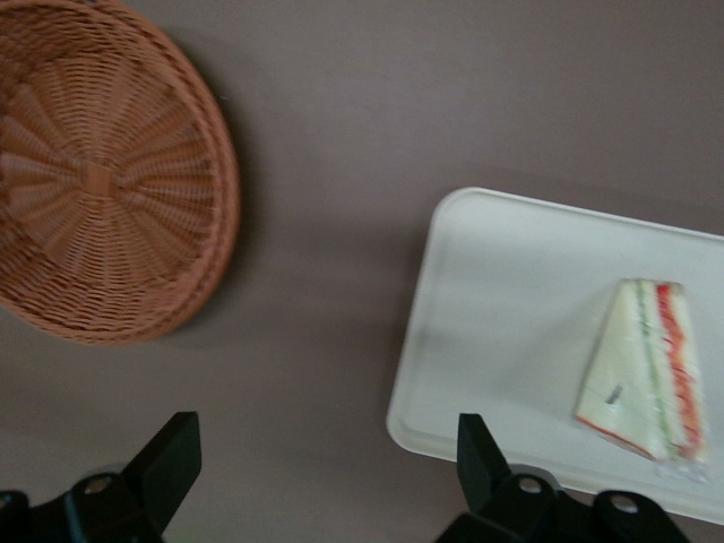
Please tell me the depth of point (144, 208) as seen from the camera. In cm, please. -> 40.6 centimeters
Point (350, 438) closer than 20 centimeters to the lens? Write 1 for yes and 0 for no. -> 0
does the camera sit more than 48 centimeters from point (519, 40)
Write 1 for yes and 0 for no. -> 0
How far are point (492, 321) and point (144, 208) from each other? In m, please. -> 0.339 meters
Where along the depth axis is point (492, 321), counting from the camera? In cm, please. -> 40.3 centimeters
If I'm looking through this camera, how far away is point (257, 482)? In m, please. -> 0.486 meters
